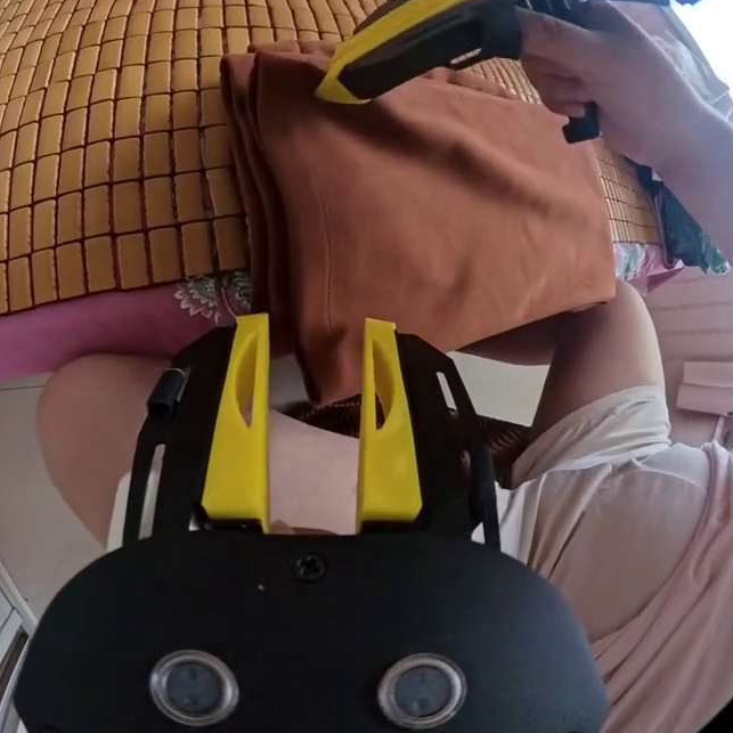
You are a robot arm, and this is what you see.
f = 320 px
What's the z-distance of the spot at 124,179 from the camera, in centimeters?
16.4
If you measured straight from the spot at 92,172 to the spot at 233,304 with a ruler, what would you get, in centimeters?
15.7
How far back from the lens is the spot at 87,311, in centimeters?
17.1
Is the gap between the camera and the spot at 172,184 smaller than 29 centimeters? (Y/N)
Y
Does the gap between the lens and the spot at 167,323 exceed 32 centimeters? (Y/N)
N
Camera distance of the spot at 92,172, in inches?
6.0
